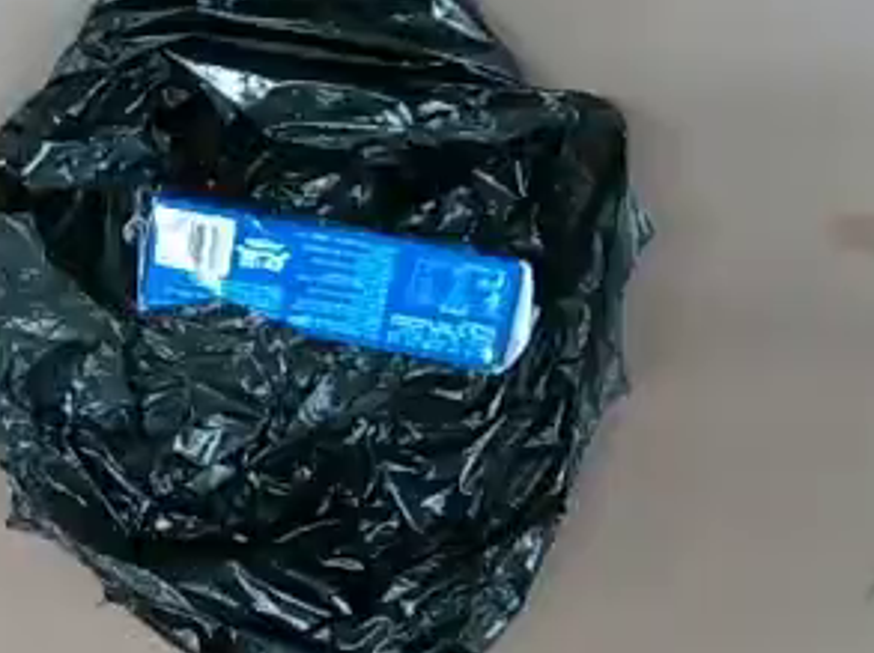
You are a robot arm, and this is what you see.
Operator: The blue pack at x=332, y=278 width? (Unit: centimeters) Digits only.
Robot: 5
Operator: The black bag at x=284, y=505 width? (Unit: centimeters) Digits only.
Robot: 33
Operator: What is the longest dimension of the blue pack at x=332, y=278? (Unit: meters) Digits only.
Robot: 0.19
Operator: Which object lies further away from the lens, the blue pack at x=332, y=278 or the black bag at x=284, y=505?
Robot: black bag
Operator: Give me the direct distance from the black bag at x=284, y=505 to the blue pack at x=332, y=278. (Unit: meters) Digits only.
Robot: 0.15
